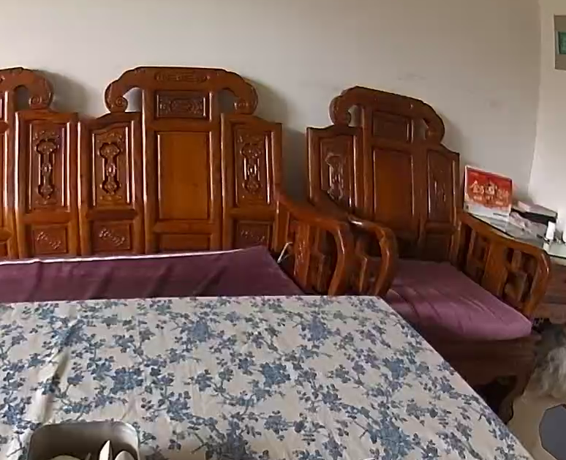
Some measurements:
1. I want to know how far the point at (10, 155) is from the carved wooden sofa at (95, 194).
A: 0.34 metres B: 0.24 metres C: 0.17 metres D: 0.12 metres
A
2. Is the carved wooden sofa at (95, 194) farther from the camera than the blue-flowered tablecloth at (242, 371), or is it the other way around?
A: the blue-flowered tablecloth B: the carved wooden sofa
B
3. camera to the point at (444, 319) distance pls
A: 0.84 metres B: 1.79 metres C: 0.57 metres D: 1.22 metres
D
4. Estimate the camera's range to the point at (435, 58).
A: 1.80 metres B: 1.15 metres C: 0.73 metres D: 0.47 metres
A
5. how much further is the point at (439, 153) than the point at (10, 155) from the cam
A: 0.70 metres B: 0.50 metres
B
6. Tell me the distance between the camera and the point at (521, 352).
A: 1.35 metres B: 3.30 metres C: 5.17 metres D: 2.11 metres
A
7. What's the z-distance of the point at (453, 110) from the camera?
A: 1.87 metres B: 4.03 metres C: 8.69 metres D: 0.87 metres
A
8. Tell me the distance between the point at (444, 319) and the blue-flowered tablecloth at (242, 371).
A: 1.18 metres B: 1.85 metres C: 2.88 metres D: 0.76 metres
D
